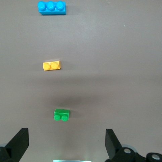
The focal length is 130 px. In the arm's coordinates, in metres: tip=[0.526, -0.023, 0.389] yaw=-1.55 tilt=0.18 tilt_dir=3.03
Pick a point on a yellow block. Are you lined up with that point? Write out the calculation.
Yellow block: at (51, 65)
Where the gripper would land: (75, 71)
Error right in the image: about -0.091 m
Error up in the image: about 0.034 m
Image right, in the arm's axes = (cos(yaw), sin(yaw)) = (cos(-1.55), sin(-1.55)) = (0.021, -1.000)
Image up, in the arm's axes = (-sin(yaw), cos(yaw)) = (1.000, 0.021)
Move = error right * image right + error up * image up = -0.091 * (0.021, -1.000) + 0.034 * (1.000, 0.021) = (0.032, 0.092) m
New position = tip + move = (0.526, -0.023) + (0.032, 0.092) = (0.558, 0.069) m
Distance to move = sqrt(0.032^2 + 0.092^2) = 0.097 m
Lined up (within 0.02 m)? 0.097 >= 0.02, so no
